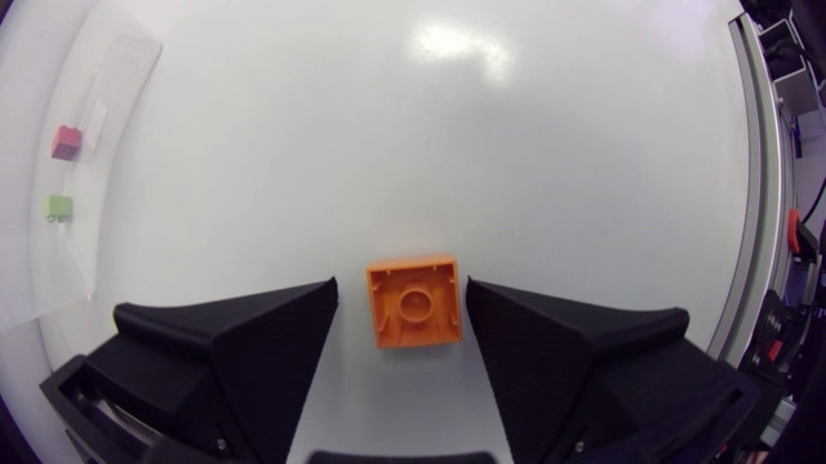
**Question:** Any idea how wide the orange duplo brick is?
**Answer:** 31 millimeters

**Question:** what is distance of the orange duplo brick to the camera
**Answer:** 103 millimeters

